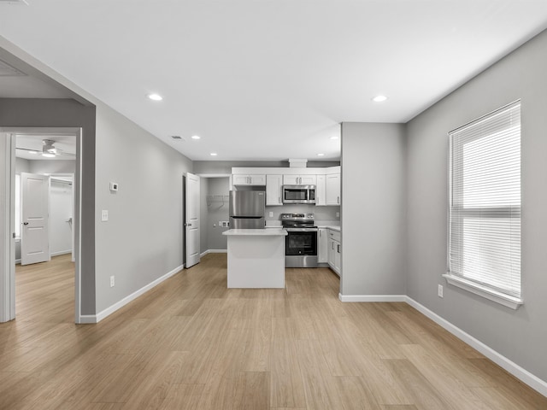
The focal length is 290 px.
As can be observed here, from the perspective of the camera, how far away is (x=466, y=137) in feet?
8.96

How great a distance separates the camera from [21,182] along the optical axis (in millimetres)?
6258

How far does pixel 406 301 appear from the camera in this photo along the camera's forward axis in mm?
3857

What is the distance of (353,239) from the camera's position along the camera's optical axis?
3.87 metres

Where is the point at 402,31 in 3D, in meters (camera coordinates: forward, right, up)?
(1.93, 0.87, 1.18)

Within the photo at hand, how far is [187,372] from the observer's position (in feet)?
7.14

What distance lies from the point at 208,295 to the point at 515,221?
362 cm

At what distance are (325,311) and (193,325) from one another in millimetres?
1565

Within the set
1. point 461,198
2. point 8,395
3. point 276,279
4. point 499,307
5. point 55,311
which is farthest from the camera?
point 276,279

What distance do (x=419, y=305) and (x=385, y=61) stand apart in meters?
2.84

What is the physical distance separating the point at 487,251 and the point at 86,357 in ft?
11.6

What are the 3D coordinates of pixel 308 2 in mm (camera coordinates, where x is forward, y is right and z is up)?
(1669, 208, 1189)

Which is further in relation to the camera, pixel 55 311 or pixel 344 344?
pixel 55 311

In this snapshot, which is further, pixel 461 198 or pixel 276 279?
pixel 276 279

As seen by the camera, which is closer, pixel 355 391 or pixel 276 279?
pixel 355 391

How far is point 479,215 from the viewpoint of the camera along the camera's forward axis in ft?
8.39

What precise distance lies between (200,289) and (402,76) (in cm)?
392

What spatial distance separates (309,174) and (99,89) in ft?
14.6

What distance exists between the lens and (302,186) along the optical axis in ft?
21.0

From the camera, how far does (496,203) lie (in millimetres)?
2361

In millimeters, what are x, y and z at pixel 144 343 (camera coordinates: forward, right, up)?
(2645, -1194, -1289)

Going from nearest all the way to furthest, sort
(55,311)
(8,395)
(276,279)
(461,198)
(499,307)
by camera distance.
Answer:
(8,395)
(499,307)
(461,198)
(55,311)
(276,279)

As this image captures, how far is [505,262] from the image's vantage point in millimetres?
2254
